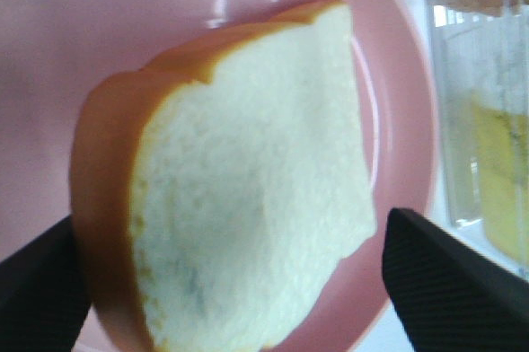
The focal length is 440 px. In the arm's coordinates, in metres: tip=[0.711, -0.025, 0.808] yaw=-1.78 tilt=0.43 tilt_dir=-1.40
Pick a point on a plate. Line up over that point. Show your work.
Plate: at (60, 10)
Going straight down, the gripper lands at: (174, 173)
Error right in the picture ≈ -0.039 m
Error up in the picture ≈ 0.061 m
Picture right, in the arm's axes = (cos(yaw), sin(yaw)) = (cos(-1.78), sin(-1.78)) = (-0.208, -0.978)
Picture up, in the arm's axes = (-sin(yaw), cos(yaw)) = (0.978, -0.208)
Move = error right · picture right + error up · picture up = -0.039 · (-0.208, -0.978) + 0.061 · (0.978, -0.208) = (0.068, 0.025) m
New position = tip + move = (0.711, -0.025) + (0.068, 0.025) = (0.779, 0.000) m
Length of the move = √(0.068² + 0.025²) = 0.072 m
Already lined up (within 0.02 m)? 0.072 ≥ 0.02, so no
